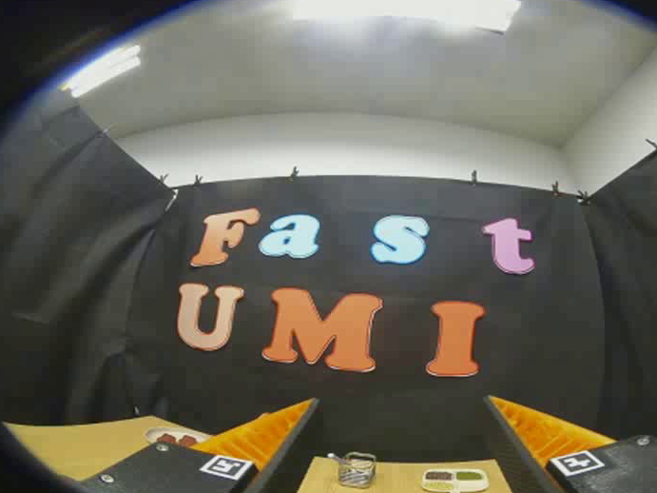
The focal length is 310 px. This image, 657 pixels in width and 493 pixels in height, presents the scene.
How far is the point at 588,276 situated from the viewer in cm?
84.0

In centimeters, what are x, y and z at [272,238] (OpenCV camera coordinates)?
(-20.9, -3.9, 114.9)

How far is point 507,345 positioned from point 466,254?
0.376 metres

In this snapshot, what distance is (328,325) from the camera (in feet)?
3.126

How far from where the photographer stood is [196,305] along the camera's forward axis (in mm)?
1083

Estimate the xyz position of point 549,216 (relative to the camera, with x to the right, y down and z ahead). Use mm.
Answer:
(840, -172, 995)

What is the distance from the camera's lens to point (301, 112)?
2.240m

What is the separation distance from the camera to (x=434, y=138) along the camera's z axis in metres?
2.018

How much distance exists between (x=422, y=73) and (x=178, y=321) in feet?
7.114

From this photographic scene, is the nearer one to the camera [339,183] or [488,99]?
[339,183]

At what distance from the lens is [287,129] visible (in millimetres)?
2102

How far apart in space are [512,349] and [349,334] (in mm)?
532

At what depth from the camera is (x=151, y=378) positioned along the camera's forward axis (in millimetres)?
954

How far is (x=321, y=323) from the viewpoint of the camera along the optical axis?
96.0cm

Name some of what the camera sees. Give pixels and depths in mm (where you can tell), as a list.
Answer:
- small white plate [177,434]
- clear glass cup [357,468]
- pale flat dish [454,481]: 554 mm

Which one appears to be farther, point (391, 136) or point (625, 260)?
point (391, 136)

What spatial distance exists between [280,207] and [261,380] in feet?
2.398

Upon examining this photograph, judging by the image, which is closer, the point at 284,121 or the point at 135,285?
the point at 135,285
